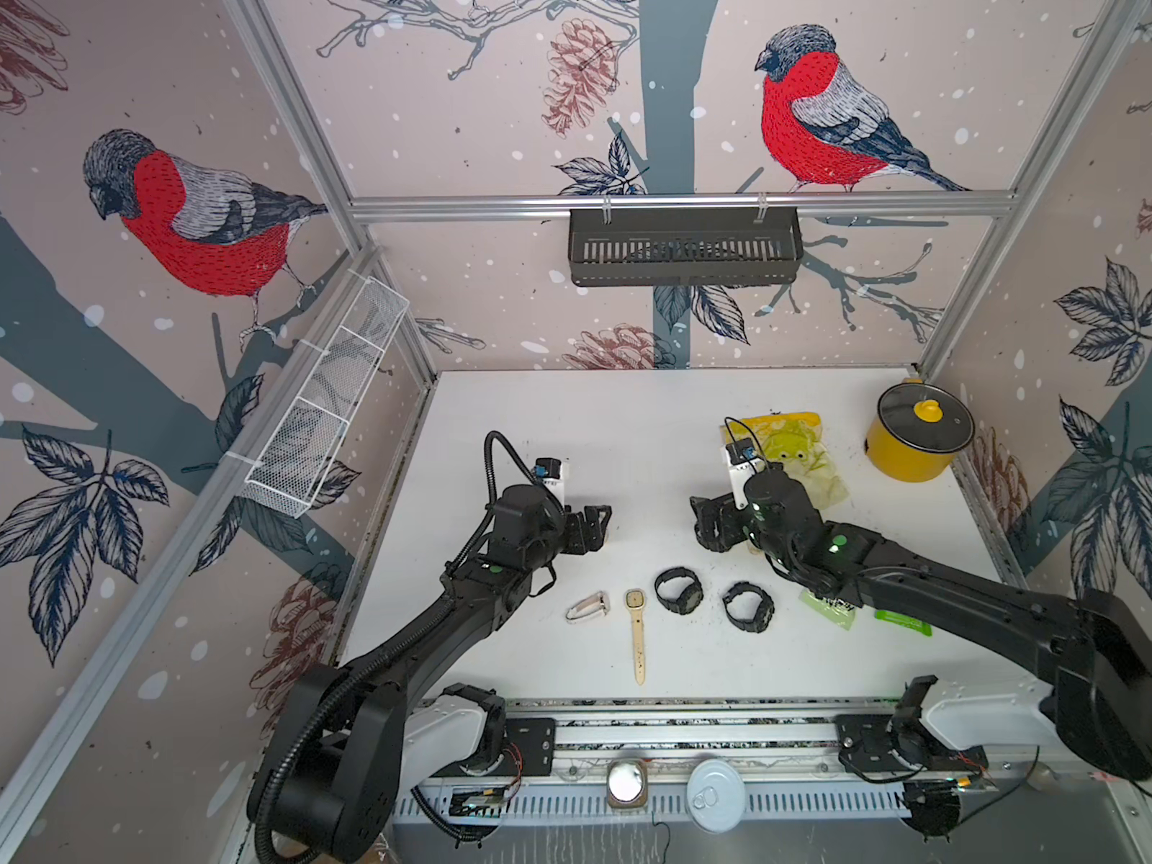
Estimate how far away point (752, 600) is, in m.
0.885
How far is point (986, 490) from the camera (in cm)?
106.7
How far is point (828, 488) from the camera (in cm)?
101.4
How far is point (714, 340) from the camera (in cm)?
122.3
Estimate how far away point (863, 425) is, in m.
1.127
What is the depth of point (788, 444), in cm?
108.9
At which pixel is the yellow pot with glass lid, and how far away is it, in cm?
(916, 430), 97.2 cm
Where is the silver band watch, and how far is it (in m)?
(595, 604), 0.879 m
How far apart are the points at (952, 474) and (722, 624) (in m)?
0.569
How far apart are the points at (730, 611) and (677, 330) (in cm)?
62.3
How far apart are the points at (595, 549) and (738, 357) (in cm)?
65.0
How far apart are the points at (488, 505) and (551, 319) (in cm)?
60.9
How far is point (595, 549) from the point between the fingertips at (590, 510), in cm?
10.1
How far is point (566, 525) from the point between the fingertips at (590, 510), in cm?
10.4
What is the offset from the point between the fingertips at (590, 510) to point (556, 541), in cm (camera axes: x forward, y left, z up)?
-12.6, 3.4, -2.1
